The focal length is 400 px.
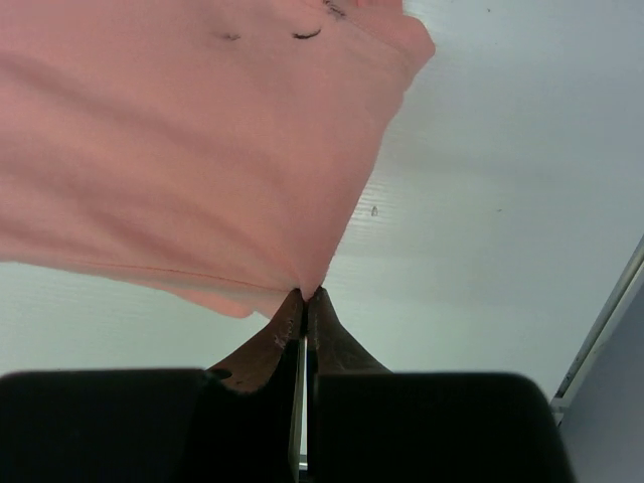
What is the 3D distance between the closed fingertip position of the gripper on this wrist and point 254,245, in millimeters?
111

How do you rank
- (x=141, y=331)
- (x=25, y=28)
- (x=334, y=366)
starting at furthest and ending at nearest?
(x=141, y=331), (x=25, y=28), (x=334, y=366)

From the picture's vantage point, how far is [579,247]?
28.6cm

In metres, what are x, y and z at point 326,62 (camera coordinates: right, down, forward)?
(0.001, -0.097, 0.211)

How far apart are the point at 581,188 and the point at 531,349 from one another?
14.1 centimetres

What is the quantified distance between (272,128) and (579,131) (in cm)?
19.1

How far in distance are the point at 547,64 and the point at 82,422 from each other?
273 millimetres

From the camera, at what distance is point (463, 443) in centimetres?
3.0

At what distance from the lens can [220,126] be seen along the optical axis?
8.79 inches

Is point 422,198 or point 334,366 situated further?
point 422,198

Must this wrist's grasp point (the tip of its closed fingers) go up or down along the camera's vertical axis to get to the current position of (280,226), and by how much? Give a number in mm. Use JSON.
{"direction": "up", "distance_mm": 30}

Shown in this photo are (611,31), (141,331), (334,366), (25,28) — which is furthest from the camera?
(141,331)

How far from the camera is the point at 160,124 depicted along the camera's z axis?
21.9 cm

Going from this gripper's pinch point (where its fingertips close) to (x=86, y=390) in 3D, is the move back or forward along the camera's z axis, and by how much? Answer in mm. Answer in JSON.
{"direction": "back", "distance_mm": 116}

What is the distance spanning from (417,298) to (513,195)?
9.8 cm

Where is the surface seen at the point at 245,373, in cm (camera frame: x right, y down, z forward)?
(-1.5, 2.4, 7.3)

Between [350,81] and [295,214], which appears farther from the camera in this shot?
[295,214]

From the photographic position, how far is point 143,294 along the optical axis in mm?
276

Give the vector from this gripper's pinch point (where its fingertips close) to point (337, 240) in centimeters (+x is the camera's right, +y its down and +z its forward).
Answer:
(1.4, -2.2, 11.8)

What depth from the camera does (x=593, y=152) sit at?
25.4 cm

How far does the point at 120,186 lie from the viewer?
9.12 inches

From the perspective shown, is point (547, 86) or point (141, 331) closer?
point (547, 86)

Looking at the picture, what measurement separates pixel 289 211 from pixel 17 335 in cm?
22.1

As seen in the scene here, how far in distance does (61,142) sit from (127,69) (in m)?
0.056

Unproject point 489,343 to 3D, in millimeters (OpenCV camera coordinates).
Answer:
(135, 81, 322)

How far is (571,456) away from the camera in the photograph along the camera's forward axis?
37.3cm

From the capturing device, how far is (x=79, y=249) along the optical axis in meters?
0.248
